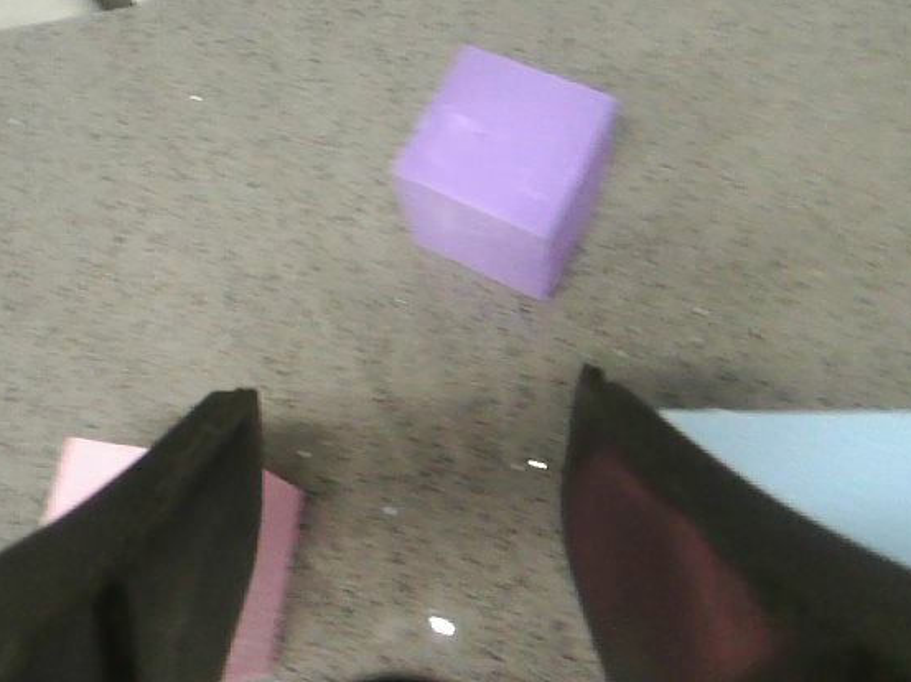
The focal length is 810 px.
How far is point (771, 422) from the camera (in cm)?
17.2
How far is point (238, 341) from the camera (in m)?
0.32
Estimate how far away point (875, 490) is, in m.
0.16
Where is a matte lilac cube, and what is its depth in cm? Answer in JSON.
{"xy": [501, 163], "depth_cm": 27.4}
